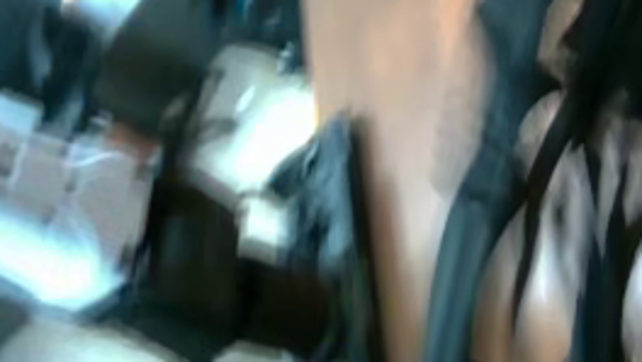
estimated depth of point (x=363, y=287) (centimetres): 47.4
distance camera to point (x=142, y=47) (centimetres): 286.6
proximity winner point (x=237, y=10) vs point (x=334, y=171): point (x=334, y=171)
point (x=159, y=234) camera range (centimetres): 39.3
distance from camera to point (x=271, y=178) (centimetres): 59.1
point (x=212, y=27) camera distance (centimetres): 269.9
